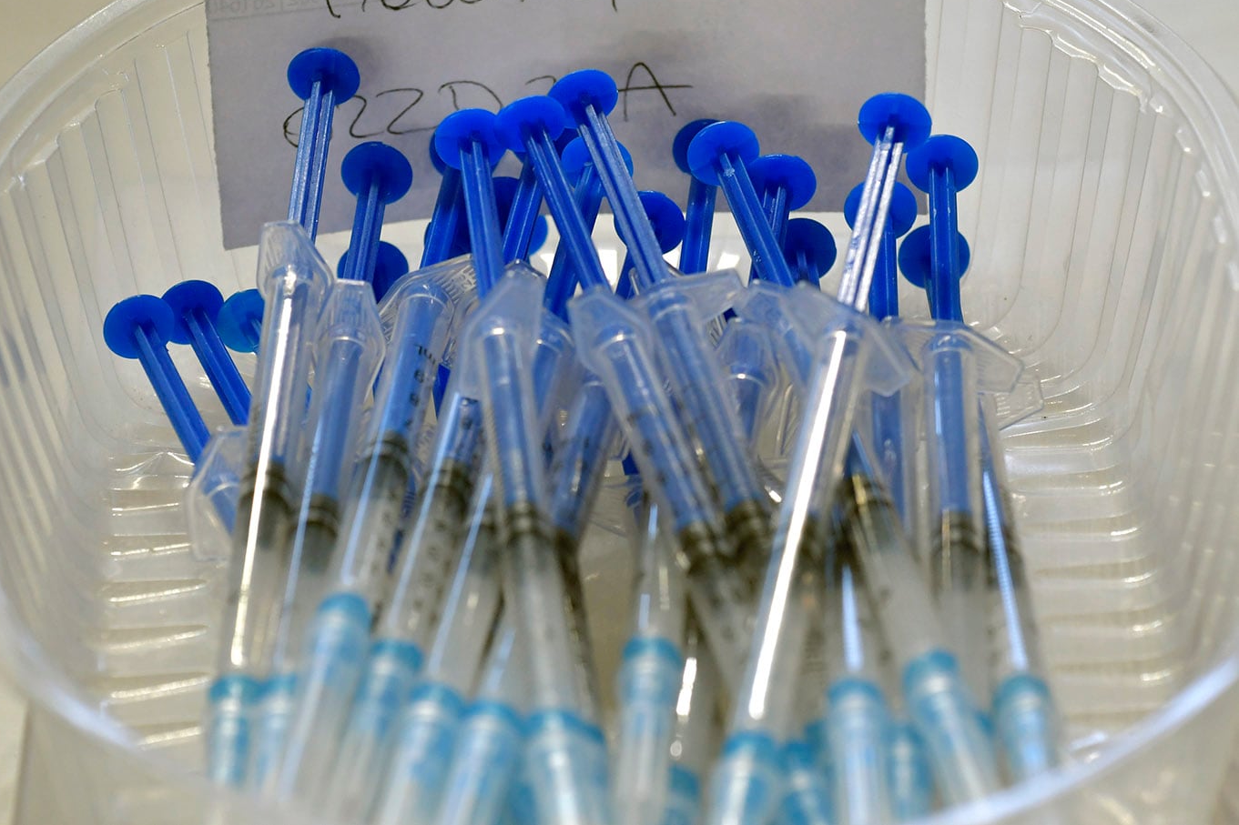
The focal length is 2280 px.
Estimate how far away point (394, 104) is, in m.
0.37
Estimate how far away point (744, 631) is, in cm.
27.5
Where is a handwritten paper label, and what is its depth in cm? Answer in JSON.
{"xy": [554, 13], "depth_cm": 37.0}
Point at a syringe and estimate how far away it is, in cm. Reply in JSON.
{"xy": [279, 419], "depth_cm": 30.6}
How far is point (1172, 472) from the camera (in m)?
0.33
